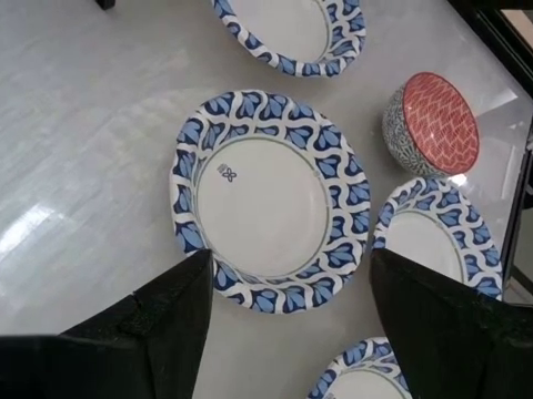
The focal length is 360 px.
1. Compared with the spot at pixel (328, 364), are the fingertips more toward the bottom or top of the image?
Top.
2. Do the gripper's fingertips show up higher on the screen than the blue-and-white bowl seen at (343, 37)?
No.
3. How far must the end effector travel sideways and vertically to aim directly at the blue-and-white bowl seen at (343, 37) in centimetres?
right 8.1, up 9.4
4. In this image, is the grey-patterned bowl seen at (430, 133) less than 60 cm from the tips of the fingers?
Yes.
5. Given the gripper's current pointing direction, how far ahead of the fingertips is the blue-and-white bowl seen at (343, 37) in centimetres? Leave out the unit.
33.7
